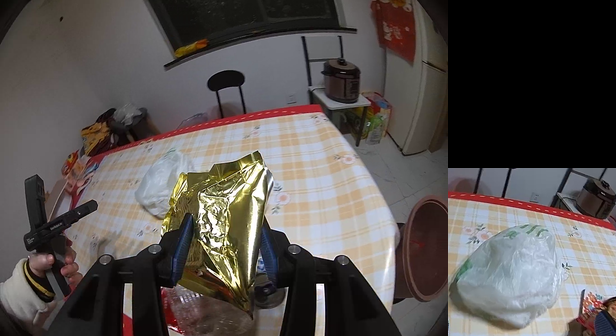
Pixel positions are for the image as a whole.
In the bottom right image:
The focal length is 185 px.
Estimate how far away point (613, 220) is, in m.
1.804
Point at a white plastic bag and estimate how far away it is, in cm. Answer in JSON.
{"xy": [507, 277], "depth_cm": 24.1}
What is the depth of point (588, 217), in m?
0.611
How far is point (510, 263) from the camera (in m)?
0.250
